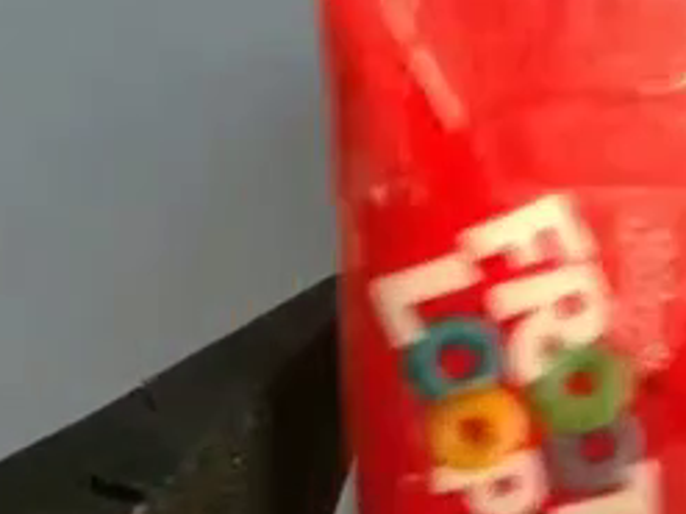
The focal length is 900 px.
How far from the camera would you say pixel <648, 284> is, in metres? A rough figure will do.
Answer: ~0.07 m
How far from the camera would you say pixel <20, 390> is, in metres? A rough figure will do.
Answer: ~0.23 m
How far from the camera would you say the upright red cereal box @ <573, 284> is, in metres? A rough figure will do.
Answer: ~0.07 m
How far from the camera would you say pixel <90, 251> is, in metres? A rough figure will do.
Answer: ~0.22 m
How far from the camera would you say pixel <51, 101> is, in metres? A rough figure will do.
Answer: ~0.22 m
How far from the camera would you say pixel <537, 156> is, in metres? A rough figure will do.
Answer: ~0.07 m
